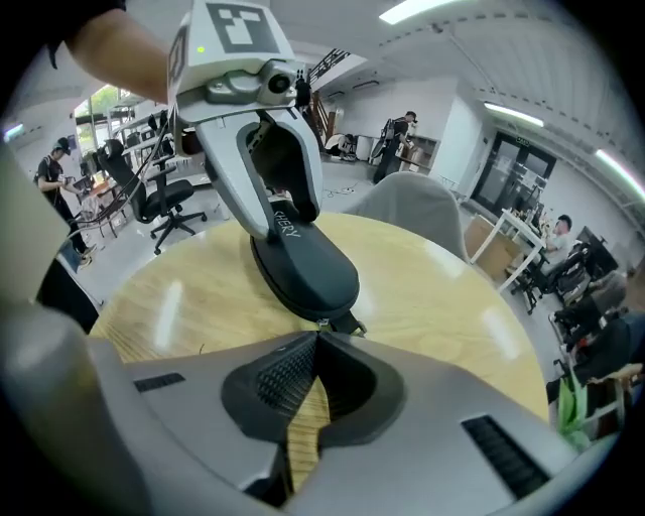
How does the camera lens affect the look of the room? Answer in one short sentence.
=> The wide-angle lens bends straight lines and leaves dark corners around the picture.
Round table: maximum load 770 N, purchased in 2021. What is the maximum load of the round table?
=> 770 N
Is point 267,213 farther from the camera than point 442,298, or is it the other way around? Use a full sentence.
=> Comparing point 267,213 with point 442,298, the object at greater depth is point 442,298.
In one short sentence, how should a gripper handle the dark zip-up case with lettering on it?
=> Grip it gently but firmly around its body so that it isn't crushed or dropped.
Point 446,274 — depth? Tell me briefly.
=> The camera depth at point 446,274 is 18.7 centimeters.
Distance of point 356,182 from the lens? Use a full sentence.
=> In this image, the depth of point 356,182 is roughly 303.5 centimeters.
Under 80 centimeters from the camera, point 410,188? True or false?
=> true
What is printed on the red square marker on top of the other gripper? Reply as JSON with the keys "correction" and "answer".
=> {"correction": "the square marker is not red; it is dark grey and white", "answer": "a blocky, pixel-like pattern"}
